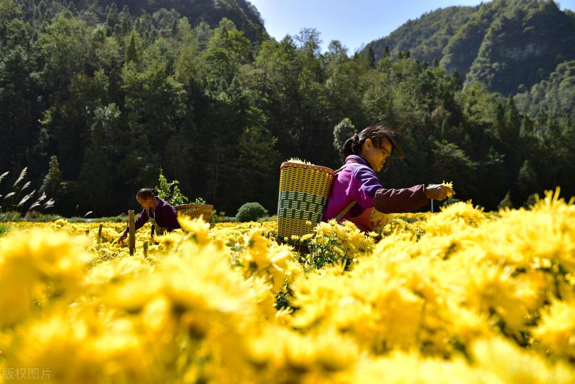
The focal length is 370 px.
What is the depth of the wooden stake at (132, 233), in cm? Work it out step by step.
Edges: (131, 210), (131, 255)
Physical size ≈ 31.4 cm
Apparent size = 255 − 210 = 45 px
Distance from the camera = focal length × physical size / apparent size = 370 × 31.4 / 45 = 258.2 cm
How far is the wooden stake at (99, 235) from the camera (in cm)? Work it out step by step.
Edges: (100, 224), (98, 243)
Physical size ≈ 17.9 cm
Apparent size = √((100 − 98)² + (243 − 224)²) = 19 px
Distance from the camera = focal length × physical size / apparent size = 370 × 17.9 / 19 = 348.6 cm
